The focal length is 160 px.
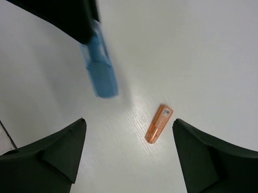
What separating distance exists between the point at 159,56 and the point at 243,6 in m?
0.214

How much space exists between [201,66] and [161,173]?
0.817ft

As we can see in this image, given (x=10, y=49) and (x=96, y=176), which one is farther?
(x=96, y=176)

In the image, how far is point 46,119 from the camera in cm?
31.0

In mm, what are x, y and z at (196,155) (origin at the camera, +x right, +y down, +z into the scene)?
(41, 37, 96)

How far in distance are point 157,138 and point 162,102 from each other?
2.95 inches

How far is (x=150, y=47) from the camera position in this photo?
0.321 meters

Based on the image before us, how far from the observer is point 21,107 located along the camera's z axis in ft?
0.994

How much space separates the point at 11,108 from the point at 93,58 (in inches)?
9.86

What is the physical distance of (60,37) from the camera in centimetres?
30.1

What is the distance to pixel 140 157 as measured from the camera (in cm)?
33.8

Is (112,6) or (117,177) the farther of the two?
(117,177)

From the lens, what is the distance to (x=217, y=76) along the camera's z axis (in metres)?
0.343

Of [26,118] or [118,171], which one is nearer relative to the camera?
[26,118]

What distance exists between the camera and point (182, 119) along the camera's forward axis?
342 mm

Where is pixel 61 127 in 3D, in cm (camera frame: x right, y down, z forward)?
(-13.2, 6.0, 31.4)

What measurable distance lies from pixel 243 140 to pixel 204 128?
0.105m

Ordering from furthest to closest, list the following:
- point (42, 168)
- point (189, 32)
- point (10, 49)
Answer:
point (189, 32) → point (10, 49) → point (42, 168)

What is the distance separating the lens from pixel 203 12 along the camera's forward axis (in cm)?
32.8

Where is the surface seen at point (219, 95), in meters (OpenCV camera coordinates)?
(0.200, -0.003, 0.347)

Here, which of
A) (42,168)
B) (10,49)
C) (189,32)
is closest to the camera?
(42,168)

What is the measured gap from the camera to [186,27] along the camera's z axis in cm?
32.6

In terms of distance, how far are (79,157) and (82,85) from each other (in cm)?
20.2
